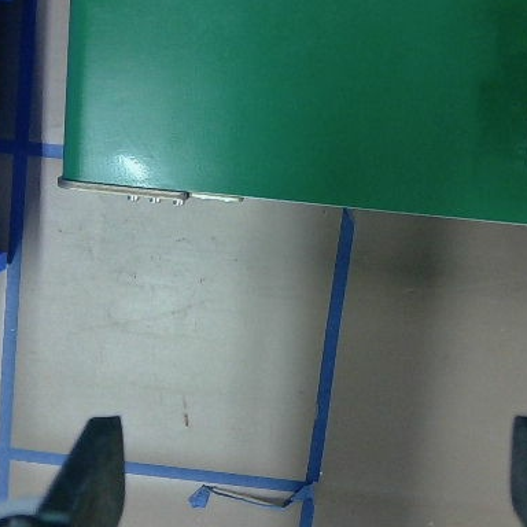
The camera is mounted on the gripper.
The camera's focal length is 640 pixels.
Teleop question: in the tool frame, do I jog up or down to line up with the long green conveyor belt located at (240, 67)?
Up
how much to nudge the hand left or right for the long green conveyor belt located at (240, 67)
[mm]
Left 34 millimetres
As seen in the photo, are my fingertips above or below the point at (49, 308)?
Below
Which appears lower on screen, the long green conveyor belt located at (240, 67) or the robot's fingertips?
The robot's fingertips
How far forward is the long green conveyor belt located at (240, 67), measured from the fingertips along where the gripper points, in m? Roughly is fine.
~0.23 metres
